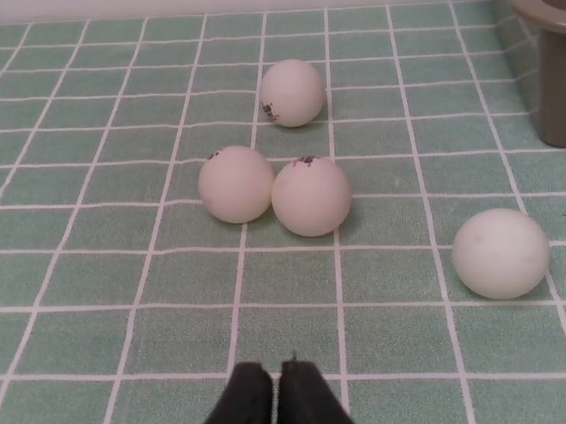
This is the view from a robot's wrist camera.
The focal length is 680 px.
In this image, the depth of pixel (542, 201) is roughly 36.6 centimeters.
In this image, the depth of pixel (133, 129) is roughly 44.0 centimeters.
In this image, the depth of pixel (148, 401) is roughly 27.9 centimeters.
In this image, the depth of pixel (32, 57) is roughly 52.1 centimeters.
